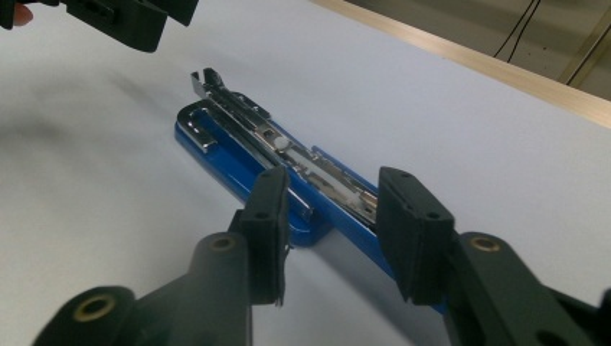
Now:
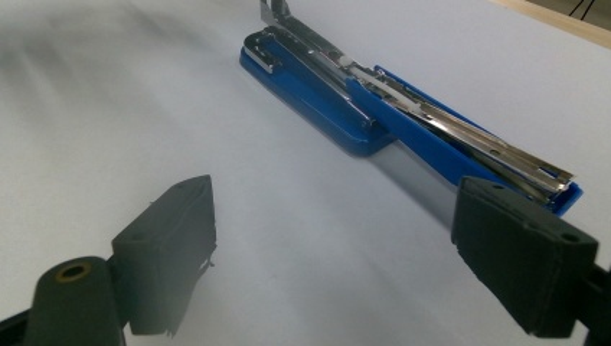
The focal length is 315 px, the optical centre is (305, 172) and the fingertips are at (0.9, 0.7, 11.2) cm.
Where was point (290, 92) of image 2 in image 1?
[226, 175]
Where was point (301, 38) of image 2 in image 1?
[236, 114]
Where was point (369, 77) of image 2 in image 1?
[306, 161]
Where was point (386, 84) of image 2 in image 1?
[324, 169]
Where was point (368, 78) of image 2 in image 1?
[305, 162]
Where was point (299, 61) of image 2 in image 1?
[234, 140]
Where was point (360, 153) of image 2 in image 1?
[304, 243]
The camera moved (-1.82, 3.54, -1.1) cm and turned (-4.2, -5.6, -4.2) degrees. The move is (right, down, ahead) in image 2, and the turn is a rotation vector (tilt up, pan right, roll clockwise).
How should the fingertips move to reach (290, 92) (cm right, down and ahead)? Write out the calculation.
Same point in image 1: (226, 175)
Lens distortion: small
Corrected for the turn = (226, 175) rotated by (4.2, 5.6, 4.2) degrees = (259, 147)
Parallax in y = 147 − 92 = 55 px
Pixels from centre = 147 − 172 = -25 px
Depth = (focal length × move down − pixels from centre × move ahead) / parallax = (315 × 3.54 − (-25) × (-1.1)) / 55 = (1115.1 − 27.5) / 55 = 1087.6 / 55 = 19.8 cm
Right of the camera = (x − centre x) × depth / focal length = (290 − 305) × 19.8 / 315 = -0.9 cm
Down from the camera = (y − centre y) × depth / focal length = (92 − 172) × 19.8 / 315 = -5.0 cm
From the fingertips = (right, down, depth) − fingertips = (-0.9, -5.0, 19.8) − (0.9, 0.7, 11.2) = (-1.8, -5.7, 8.6) cm
Between the fingers? no
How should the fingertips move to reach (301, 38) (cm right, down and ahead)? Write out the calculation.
Same point in image 1: (236, 114)
Lens distortion: small
Corrected for the turn = (236, 114) rotated by (4.2, 5.6, 4.2) degrees = (272, 87)
Parallax in y = 87 − 38 = 49 px
Pixels from centre = 87 − 172 = -85 px
Depth = (focal length × move down − pixels from centre × move ahead) / parallax = (315 × 3.54 − (-85) × (-1.1)) / 49 = (1115.1 − 93.5) / 49 = 1021.6 / 49 = 20.8 cm
Right of the camera = (x − centre x) × depth / focal length = (301 − 305) × 20.8 / 315 = -0.3 cm
Down from the camera = (y − centre y) × depth / focal length = (38 − 172) × 20.8 / 315 = -8.8 cm
From the fingertips = (right, down, depth) − fingertips = (-0.3, -8.8, 20.8) − (0.9, 0.7, 11.2) = (-1.2, -9.5, 9.6) cm
Between the fingers? no
